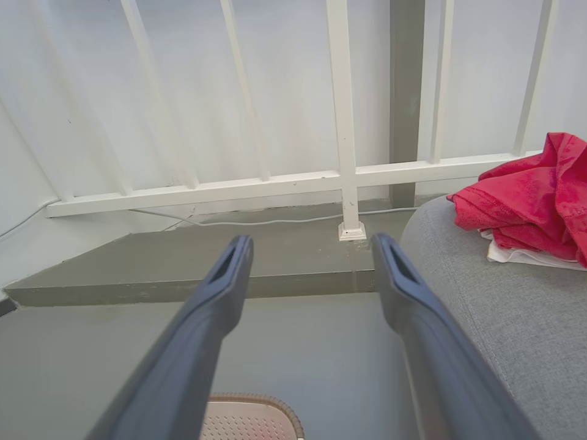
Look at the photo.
Need depth of the spot at pixel [25, 65] from the camera.
Answer: From where the picture was taken, the spot at pixel [25, 65] is about 71.7 cm away.
In this picture, how far from the camera is the spot at pixel [348, 270]?
Answer: From the lens, the spot at pixel [348, 270] is about 69.5 cm away.
Checking: how far is the spot at pixel [376, 227] from the spot at pixel [67, 278]?
Answer: The Euclidean distance from the spot at pixel [376, 227] to the spot at pixel [67, 278] measures 88.8 cm.
what depth is the spot at pixel [376, 227] at
Answer: The distance between the lens and the spot at pixel [376, 227] is 81.8 cm.
distance from camera to the spot at pixel [67, 278]?
Answer: The spot at pixel [67, 278] sits 85.5 cm from the camera.
the depth at the spot at pixel [349, 329]?
Answer: The spot at pixel [349, 329] has a depth from the camera of 64.8 cm.
How much distance separates the camera from the spot at pixel [203, 91]?
Answer: Looking through the camera, the spot at pixel [203, 91] is about 88.7 cm away.
At what distance from the camera does the spot at pixel [300, 396] appear?
Answer: Looking through the camera, the spot at pixel [300, 396] is about 54.6 cm away.
